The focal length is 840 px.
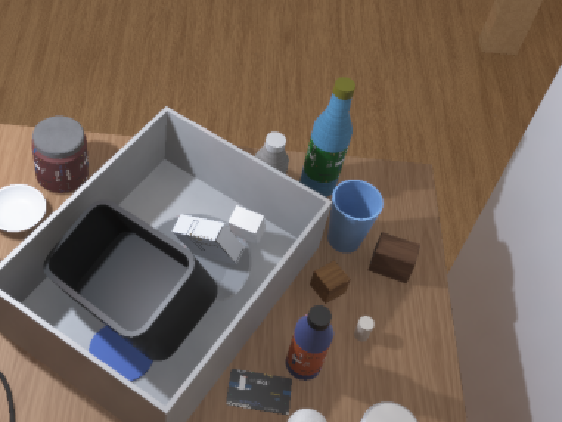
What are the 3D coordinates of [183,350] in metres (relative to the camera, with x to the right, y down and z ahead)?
(-0.136, 0.195, 1.185)

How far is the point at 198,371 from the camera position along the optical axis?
3.419ft

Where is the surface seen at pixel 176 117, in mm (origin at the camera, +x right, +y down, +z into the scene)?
(-161, -144, 1290)

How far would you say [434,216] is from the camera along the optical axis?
139.5 cm

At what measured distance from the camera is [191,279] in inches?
42.12

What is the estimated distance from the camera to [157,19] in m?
2.851

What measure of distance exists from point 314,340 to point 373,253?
244 mm

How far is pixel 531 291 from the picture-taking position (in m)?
1.337

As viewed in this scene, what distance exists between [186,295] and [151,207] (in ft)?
0.930

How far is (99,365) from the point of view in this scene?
3.370ft

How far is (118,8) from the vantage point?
2.861 metres

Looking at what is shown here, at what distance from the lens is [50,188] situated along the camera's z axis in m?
1.303

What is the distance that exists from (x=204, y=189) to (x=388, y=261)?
1.031ft

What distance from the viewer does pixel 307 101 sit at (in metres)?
2.714

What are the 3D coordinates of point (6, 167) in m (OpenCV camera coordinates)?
(-0.442, -0.070, 1.333)
